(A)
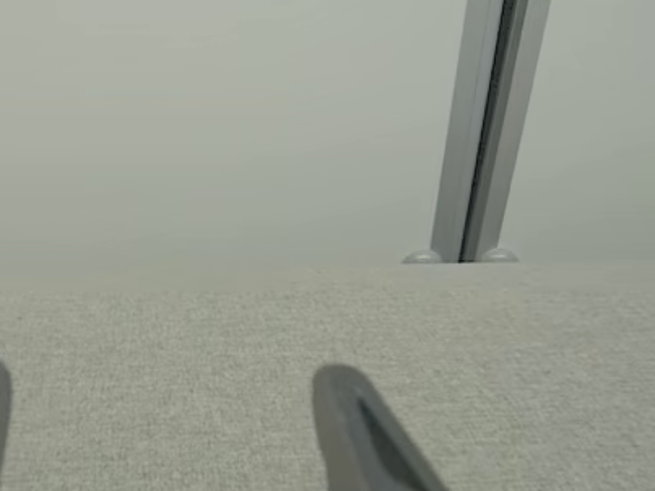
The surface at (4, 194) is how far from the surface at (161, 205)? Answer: 5.6 in
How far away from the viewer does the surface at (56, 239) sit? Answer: 27.9 in
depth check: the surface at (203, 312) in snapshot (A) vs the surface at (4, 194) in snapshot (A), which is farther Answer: The surface at (4, 194) in snapshot (A)
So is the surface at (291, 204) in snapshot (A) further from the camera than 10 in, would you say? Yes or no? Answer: Yes
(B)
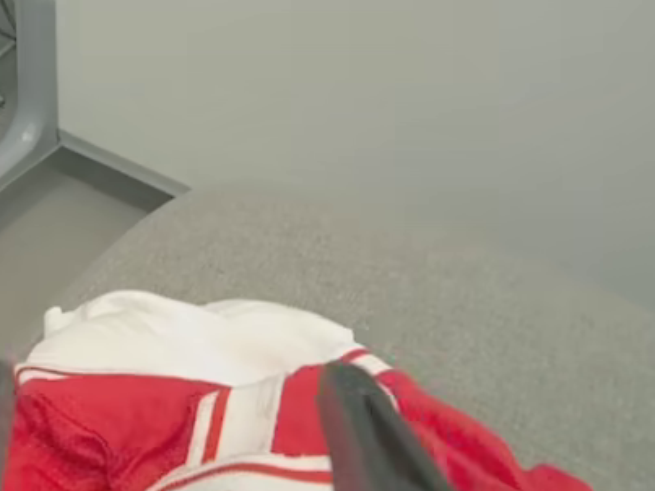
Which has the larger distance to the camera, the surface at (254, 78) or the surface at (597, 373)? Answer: The surface at (254, 78)
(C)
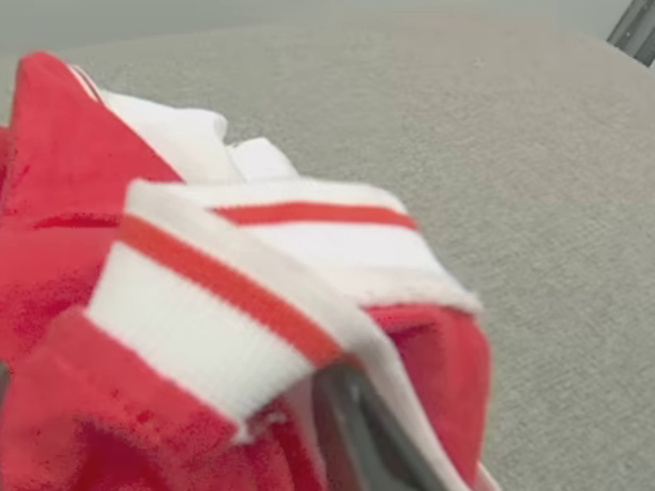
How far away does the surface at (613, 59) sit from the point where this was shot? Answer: 22.6 in
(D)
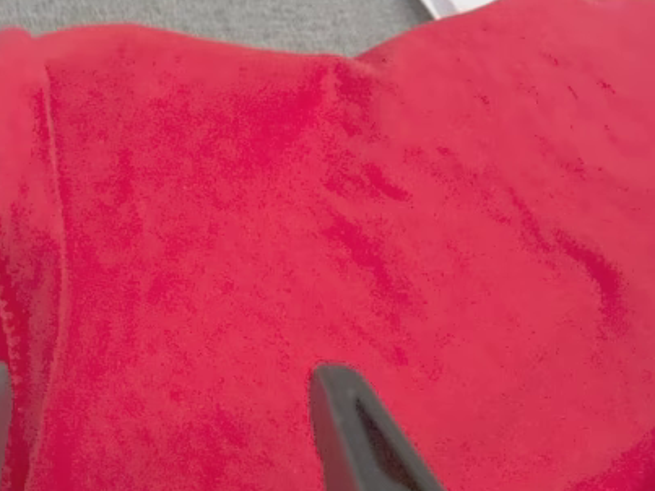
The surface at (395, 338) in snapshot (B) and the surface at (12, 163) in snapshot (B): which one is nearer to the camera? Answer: The surface at (395, 338) in snapshot (B)
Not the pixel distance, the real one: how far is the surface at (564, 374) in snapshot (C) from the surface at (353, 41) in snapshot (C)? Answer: 9.6 in
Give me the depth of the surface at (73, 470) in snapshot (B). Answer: 8.8 in
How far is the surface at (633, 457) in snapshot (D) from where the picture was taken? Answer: 8.1 in
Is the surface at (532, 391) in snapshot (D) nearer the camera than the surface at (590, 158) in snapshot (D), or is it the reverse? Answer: The surface at (532, 391) in snapshot (D)
